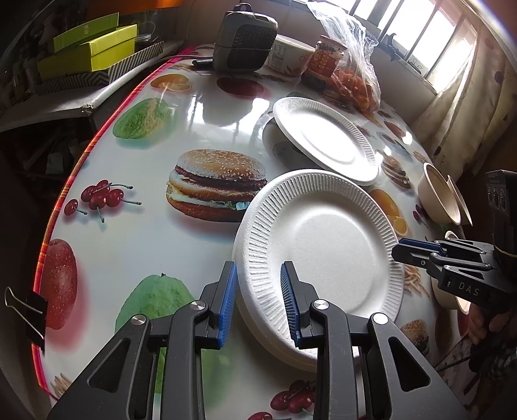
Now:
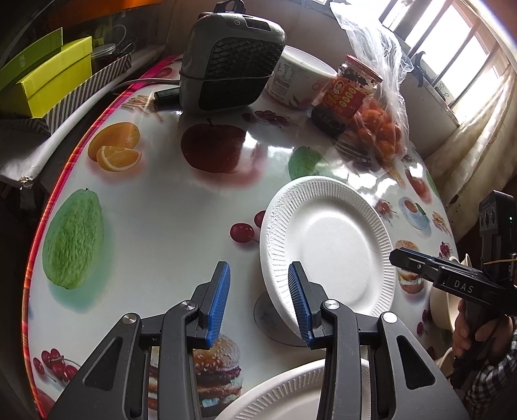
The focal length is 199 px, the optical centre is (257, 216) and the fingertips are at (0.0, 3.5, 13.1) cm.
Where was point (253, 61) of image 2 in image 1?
[260, 39]
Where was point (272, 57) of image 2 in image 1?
[270, 37]
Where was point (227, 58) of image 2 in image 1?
[245, 36]
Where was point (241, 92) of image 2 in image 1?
[253, 59]
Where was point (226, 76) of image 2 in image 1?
[244, 46]
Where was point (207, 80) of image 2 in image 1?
[233, 48]
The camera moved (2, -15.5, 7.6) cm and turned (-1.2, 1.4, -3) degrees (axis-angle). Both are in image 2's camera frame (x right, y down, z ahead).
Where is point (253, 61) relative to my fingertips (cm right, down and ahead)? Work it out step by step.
Same point in image 1: (260, 39)
Lens distortion: too large to triangulate
Depth by eye ≈ 17.0 cm
Right of the camera ≈ -0.4 cm
Down from the camera ≈ -17.0 cm
From the fingertips = (right, down, depth) - fingertips = (-0.4, -17.0, 17.0) - (0.0, 3.5, 13.1) = (-0.4, -20.5, 3.9) cm
Between the fingers? no
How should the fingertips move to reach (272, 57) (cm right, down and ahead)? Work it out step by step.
Same point in image 1: (270, 37)
Lens distortion: too large to triangulate
Depth by eye ≈ 17.7 cm
Right of the camera ≈ 1.8 cm
Down from the camera ≈ -18.6 cm
From the fingertips = (right, down, depth) - fingertips = (1.8, -18.6, 17.7) - (0.0, 3.5, 13.1) = (1.8, -22.1, 4.6) cm
Between the fingers? no
